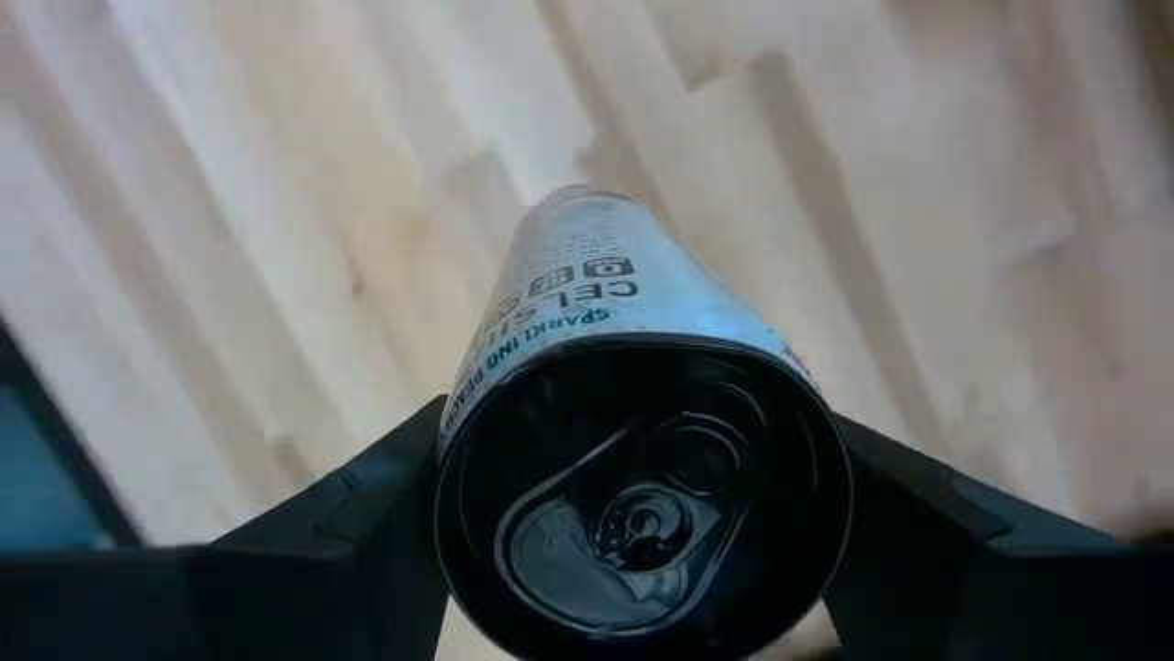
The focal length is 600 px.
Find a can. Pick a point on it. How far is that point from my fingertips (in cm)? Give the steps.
Where the fingertips would meet: at (640, 426), depth ≈ 10.9 cm
Can: at (646, 483), depth ≈ 7.8 cm
Forward = object depth - fingertip depth = 7.8 - 10.9 = -3.1 cm
Right of the fingertips ≈ -0.2 cm
Down from the fingertips ≈ 0.2 cm
Straight-line distance = sqrt(forward^2 + right^2 + down^2) = sqrt((-3.1)^2 + (-0.2)^2 + 0.2^2) = 3.1 cm
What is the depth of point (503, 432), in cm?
7.6
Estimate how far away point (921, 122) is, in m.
0.252
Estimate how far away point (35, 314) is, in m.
0.306
